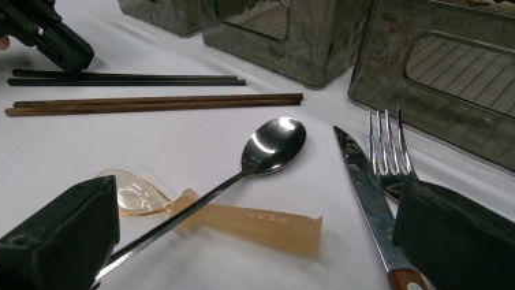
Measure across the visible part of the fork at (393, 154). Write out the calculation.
Physical span ≈ 2.3 cm
Edge pixels: (371, 160), (407, 151)
Span in the image = sqrt((407 - 371)^2 + (160 - 151)^2) = 37 px
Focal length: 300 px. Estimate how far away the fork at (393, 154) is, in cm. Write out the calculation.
Distance = focal length * physical span / span in the image = 300 * 2.3 / 37 = 18.6 cm
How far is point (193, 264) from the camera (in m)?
0.149
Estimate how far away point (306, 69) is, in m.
0.233
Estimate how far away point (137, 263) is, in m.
0.152
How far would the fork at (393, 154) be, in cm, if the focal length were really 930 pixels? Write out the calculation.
Distance = focal length * physical span / span in the image = 930 * 2.3 / 37 = 57.8 cm
